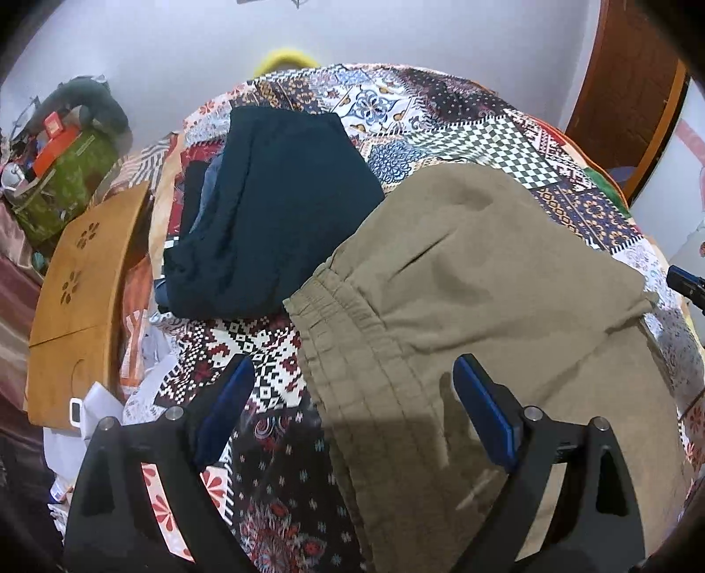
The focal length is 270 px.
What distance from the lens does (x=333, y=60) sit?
97.6cm

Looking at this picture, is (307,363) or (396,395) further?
(307,363)

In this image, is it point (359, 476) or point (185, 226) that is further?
point (185, 226)

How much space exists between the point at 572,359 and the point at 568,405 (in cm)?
2.9

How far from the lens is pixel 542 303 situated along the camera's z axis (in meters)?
0.135

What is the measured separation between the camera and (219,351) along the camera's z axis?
0.245 meters

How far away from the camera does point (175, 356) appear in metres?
0.239

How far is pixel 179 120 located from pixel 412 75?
1.178 meters

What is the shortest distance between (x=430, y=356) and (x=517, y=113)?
59.8cm

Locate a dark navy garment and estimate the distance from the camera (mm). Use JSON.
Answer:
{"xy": [273, 212], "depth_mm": 277}

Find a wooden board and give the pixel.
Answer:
[79, 291]

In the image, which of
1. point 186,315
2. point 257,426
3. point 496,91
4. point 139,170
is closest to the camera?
point 257,426

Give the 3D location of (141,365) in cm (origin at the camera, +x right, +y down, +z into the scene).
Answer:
(-29.7, 11.3, 27.8)

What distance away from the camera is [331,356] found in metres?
0.152

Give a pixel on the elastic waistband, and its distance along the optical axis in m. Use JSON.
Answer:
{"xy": [348, 335], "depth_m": 0.159}

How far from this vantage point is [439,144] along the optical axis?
0.389m

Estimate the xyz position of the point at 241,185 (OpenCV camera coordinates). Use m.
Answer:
(-0.132, -0.116, 0.284)

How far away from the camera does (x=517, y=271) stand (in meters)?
0.150

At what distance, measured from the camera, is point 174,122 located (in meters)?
0.968

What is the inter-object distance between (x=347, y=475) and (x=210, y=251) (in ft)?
0.756
